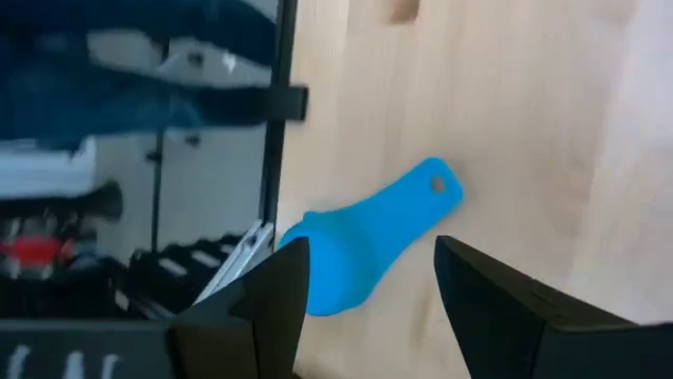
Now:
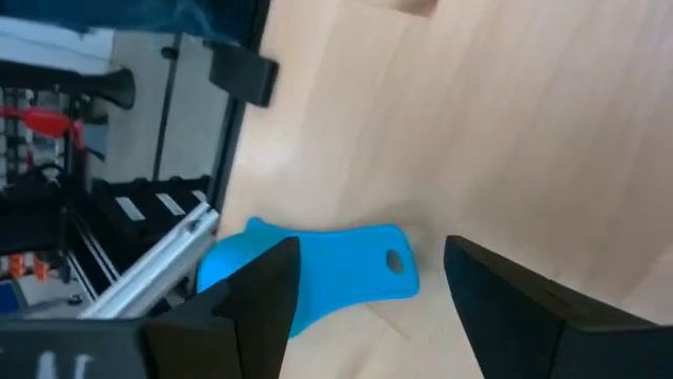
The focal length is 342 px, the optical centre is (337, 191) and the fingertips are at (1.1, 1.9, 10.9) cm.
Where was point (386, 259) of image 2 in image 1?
[430, 186]
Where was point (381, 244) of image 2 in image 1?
[424, 177]
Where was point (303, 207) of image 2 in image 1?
[351, 185]
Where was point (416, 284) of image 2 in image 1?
[461, 193]
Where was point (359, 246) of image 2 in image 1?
[409, 186]
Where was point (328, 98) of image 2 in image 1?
[354, 97]
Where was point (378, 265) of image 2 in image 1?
[425, 194]
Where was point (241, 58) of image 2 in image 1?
[276, 91]
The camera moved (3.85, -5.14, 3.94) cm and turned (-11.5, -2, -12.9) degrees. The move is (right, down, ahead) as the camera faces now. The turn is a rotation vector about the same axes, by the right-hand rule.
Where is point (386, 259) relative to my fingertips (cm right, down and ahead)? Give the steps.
Match in image 1: (430, 186)
Lens distortion: small
Without the rotation = (430, 186) rotated by (11.5, 2, 12.9) degrees = (451, 140)
Parallax in y = 140 − 259 = -119 px
Pixels from centre = 140 − 191 = -51 px
Depth = (focal length × move down − pixels from centre × move ahead) / parallax = (342 × (-5.14) − (-51) × 3.94) / (-119) = (-1757.88 − (-200.94)) / (-119) = -1556.94 / (-119) = 13.1 cm
Right of the camera = (x − centre x) × depth / focal length = (386 − 337) × 13.1 / 342 = 1.9 cm
Down from the camera = (y − centre y) × depth / focal length = (259 − 191) × 13.1 / 342 = 2.6 cm
From the fingertips = (right, down, depth) − fingertips = (1.9, 2.6, 13.1) − (1.1, 1.9, 10.9) = (0.8, 0.7, 2.2) cm
If I closed now, would that point be between the fingertips? no
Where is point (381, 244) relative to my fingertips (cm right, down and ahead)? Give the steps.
Match in image 1: (424, 177)
Lens distortion: small
Without the rotation = (424, 177) rotated by (11.5, 2, 12.9) degrees = (448, 129)
Parallax in y = 129 − 244 = -115 px
Pixels from centre = 129 − 191 = -62 px
Depth = (focal length × move down − pixels from centre × move ahead) / parallax = (342 × (-5.14) − (-62) × 3.94) / (-115) = (-1757.88 − (-244.28)) / (-115) = -1513.6 / (-115) = 13.2 cm
Right of the camera = (x − centre x) × depth / focal length = (381 − 337) × 13.2 / 342 = 1.7 cm
Down from the camera = (y − centre y) × depth / focal length = (244 − 191) × 13.2 / 342 = 2.0 cm
From the fingertips = (right, down, depth) − fingertips = (1.7, 2.0, 13.2) − (1.1, 1.9, 10.9) = (0.6, 0.1, 2.3) cm
If I closed now, would that point be between the fingertips? no
